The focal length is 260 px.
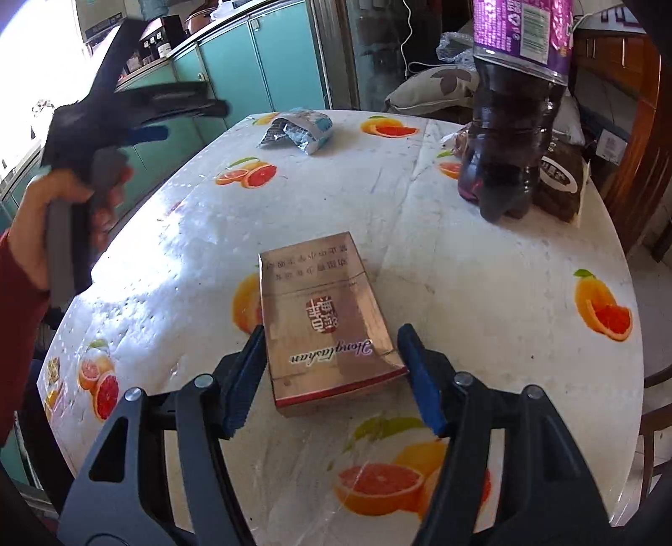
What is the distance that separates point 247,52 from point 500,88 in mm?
1017

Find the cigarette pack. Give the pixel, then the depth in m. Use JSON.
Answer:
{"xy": [326, 324], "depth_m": 0.111}

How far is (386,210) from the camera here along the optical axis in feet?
0.611

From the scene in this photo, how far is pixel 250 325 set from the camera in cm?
14.3

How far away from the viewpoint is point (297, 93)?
2.486ft

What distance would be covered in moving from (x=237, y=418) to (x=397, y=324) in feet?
0.303

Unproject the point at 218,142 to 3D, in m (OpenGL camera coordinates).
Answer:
(-0.173, 0.181, -0.328)

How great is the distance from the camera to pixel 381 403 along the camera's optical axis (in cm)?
10.7

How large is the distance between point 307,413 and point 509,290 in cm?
13.3

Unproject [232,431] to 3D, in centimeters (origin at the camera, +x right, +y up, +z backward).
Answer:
(-3.1, -5.2, -6.2)

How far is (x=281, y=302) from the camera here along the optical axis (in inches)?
4.76

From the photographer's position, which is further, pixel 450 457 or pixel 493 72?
pixel 493 72

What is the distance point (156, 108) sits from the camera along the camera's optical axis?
0.117 m

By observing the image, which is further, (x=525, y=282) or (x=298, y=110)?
(x=298, y=110)

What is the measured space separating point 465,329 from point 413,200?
0.108 metres

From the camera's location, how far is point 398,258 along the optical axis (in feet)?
0.519

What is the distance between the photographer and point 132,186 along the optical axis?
1.162 meters

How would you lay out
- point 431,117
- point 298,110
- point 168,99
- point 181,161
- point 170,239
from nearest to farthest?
point 168,99 < point 170,239 < point 298,110 < point 431,117 < point 181,161
